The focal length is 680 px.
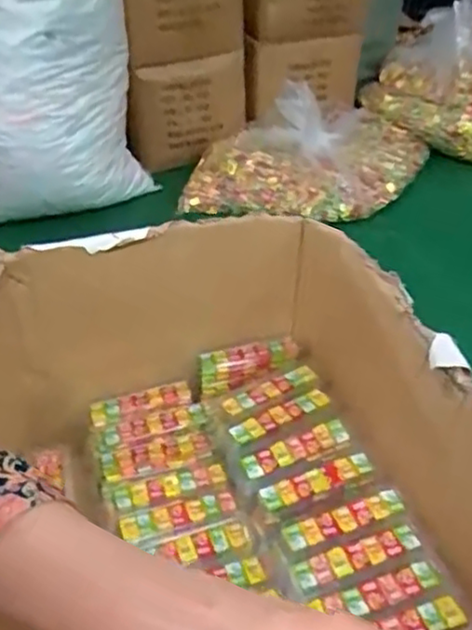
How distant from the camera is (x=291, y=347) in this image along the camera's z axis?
2.724ft

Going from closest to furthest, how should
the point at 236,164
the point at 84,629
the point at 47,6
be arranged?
the point at 84,629
the point at 47,6
the point at 236,164

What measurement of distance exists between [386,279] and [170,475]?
0.310 m

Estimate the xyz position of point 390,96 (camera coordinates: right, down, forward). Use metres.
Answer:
(0.508, -0.720, 2.225)

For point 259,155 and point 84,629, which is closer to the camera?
point 84,629

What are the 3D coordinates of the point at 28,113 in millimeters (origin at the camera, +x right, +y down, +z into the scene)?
(-518, -504, 1666)

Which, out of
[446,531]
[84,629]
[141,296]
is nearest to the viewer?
[84,629]

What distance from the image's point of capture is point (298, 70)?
2127 mm

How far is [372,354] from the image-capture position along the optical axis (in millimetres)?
711

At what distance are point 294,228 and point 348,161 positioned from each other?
1239 mm

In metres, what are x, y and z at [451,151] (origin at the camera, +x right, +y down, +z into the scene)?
(0.722, -0.548, 2.270)

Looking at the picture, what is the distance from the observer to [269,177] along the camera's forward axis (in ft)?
6.342

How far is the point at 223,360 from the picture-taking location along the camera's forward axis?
81.9cm

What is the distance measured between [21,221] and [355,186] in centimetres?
93.4

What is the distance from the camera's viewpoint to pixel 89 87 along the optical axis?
5.752 feet

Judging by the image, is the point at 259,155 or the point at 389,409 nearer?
the point at 389,409

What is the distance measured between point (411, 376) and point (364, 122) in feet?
5.664

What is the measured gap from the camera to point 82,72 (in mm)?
1709

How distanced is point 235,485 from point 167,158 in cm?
161.0

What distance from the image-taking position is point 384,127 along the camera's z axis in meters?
2.131

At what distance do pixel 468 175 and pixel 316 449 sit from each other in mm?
1979

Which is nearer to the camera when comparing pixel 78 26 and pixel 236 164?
pixel 78 26

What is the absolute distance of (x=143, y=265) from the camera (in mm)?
885
